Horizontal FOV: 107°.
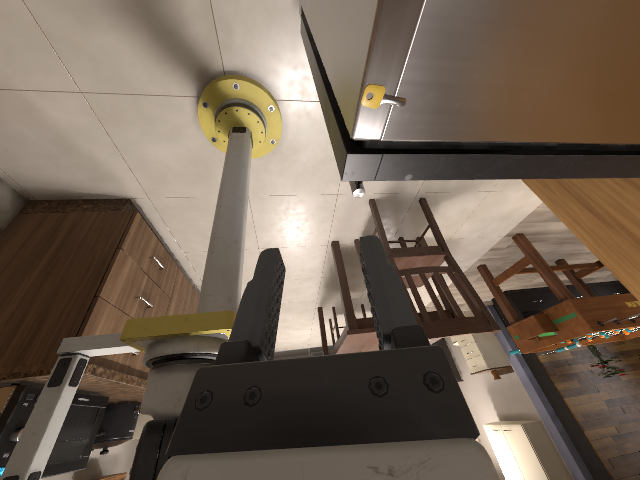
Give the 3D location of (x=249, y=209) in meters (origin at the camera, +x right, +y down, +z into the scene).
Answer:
(-0.459, -0.198, 1.563)

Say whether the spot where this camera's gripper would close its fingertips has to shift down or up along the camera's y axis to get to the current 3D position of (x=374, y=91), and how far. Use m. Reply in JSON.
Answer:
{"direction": "up", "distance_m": 0.161}

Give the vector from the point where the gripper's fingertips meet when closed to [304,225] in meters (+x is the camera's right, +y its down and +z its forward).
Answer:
(-0.114, -0.114, 1.629)

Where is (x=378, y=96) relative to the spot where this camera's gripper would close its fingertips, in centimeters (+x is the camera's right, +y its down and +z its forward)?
(6.1, -15.9, 12.3)

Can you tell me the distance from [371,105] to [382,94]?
14mm

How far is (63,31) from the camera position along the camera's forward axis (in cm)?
80.7

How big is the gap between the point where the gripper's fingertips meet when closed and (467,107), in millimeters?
277

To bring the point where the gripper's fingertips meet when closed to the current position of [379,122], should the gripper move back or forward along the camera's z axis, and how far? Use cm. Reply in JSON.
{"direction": "forward", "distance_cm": 14.9}

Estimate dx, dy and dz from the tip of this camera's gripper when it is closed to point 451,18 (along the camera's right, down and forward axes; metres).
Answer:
(0.115, -0.202, 0.081)

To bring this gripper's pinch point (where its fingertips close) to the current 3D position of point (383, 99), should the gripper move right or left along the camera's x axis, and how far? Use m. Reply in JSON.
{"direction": "right", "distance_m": 0.067}

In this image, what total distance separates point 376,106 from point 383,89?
0.67 inches

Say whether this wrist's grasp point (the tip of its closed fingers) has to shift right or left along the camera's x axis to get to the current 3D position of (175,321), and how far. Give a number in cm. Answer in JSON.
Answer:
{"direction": "left", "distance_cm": 22.0}

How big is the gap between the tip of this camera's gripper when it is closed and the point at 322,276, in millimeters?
2320

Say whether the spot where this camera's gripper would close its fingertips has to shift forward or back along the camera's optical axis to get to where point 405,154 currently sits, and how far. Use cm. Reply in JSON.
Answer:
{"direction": "forward", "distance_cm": 19.3}

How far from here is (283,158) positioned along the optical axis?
1296 mm

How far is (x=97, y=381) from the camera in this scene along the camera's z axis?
1.007 metres

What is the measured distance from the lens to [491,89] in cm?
26.5

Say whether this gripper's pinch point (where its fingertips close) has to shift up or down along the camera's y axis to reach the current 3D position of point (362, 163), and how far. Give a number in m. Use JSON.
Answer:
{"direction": "up", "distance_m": 0.111}

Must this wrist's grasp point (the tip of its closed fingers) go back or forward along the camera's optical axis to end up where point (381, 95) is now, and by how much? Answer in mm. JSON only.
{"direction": "forward", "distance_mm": 123}

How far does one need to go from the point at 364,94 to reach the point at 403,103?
4.7 centimetres
